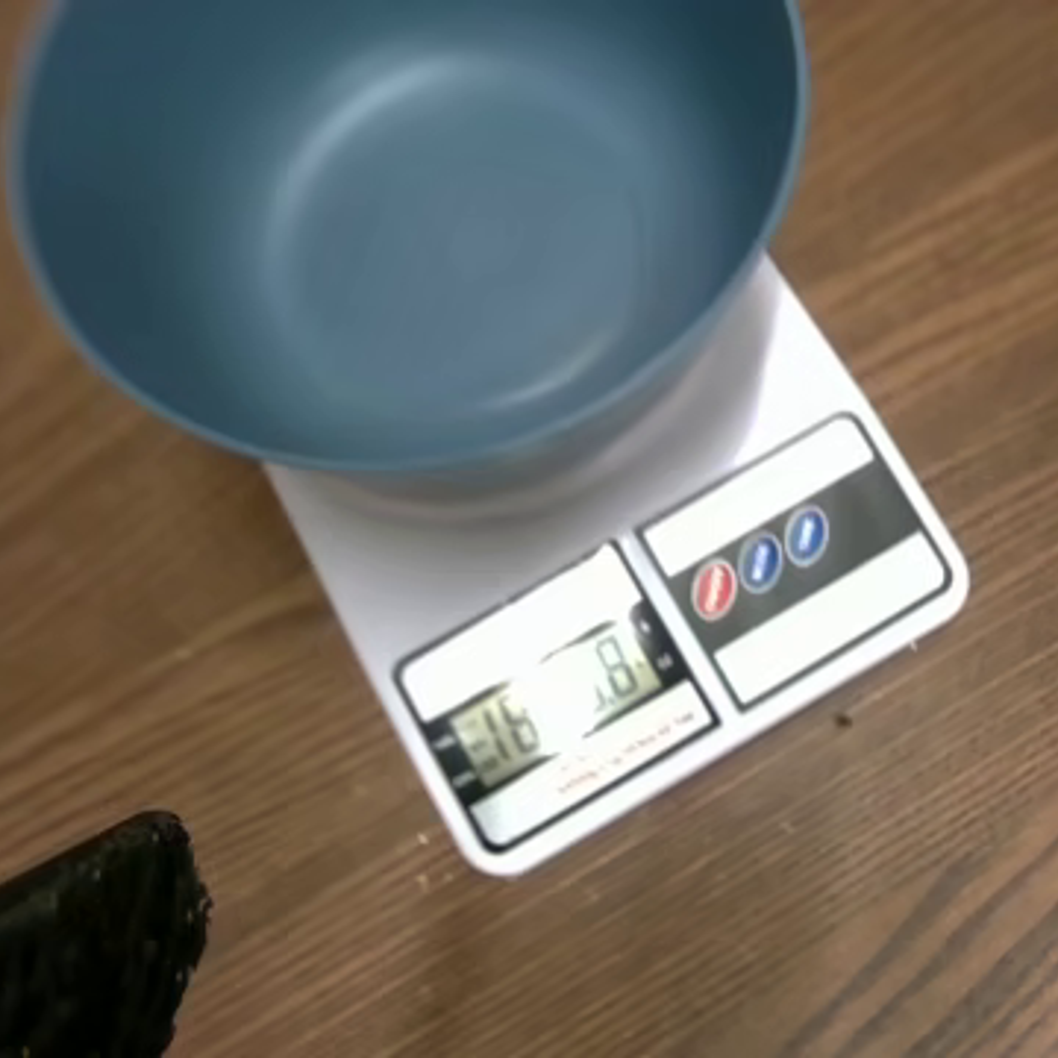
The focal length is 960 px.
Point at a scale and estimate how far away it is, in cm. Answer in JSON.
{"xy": [601, 618], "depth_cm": 25.3}
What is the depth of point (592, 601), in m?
0.254
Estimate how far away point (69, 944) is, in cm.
7.6
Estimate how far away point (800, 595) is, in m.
0.255
